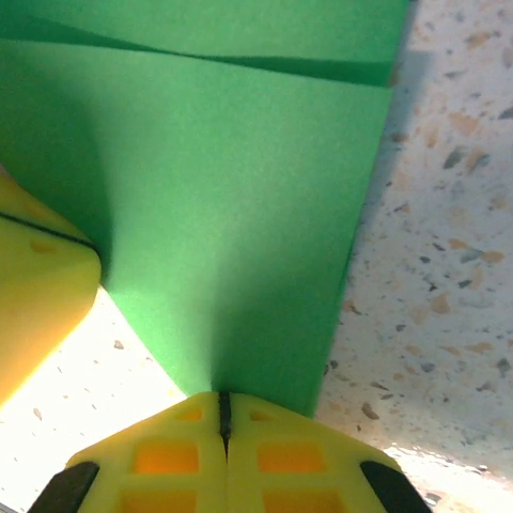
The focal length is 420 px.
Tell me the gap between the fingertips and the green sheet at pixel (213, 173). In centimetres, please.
5 cm

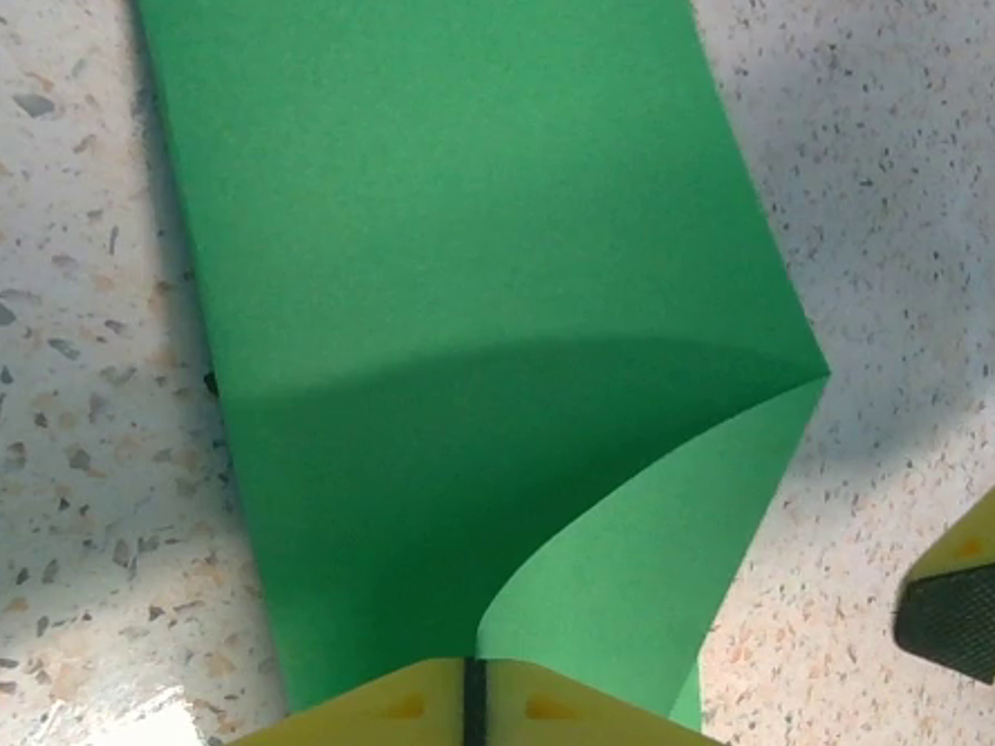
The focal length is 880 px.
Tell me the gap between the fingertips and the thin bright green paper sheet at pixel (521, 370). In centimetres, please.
6 cm

